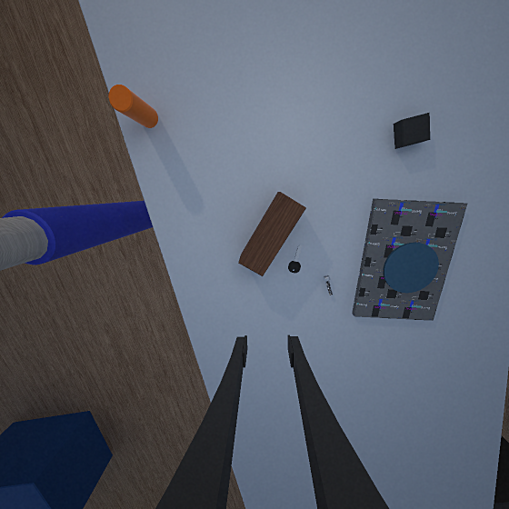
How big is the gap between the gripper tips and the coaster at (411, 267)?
349 millimeters.
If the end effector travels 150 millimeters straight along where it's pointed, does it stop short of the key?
Yep.
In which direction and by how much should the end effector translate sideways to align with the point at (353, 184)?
134 millimeters to the right.
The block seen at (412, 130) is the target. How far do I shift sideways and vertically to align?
197 millimeters to the right, 170 millimeters up.
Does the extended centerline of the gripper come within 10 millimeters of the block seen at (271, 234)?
Nope.
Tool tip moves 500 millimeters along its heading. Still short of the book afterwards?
Nope.
